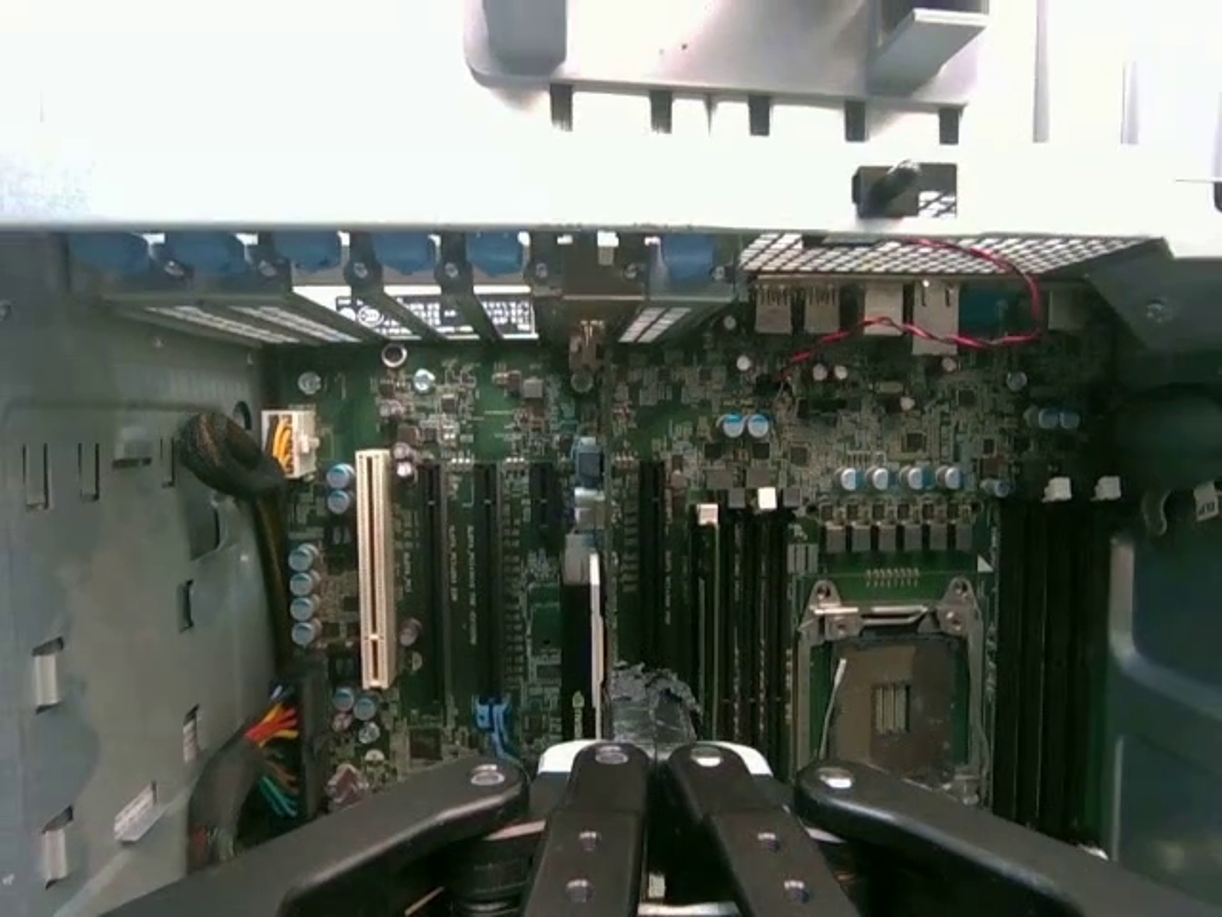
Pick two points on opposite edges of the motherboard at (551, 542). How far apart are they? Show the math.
Physical size ≈ 27.5 cm
Edge pixels: (289, 537), (999, 553)
Size in pixels = √((999 - 289)² + (553 - 537)²) = 710 px
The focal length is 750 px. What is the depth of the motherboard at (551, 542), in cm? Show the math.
Distance = focal length × physical size / size in pixels = 750 × 27.5 / 710 = 29.0 cm
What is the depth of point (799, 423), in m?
0.289
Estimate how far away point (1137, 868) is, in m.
0.291
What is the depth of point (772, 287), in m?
0.267
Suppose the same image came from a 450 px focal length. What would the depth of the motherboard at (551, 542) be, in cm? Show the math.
Distance = focal length × physical size / size in pixels = 450 × 27.5 / 710 = 17.4 cm
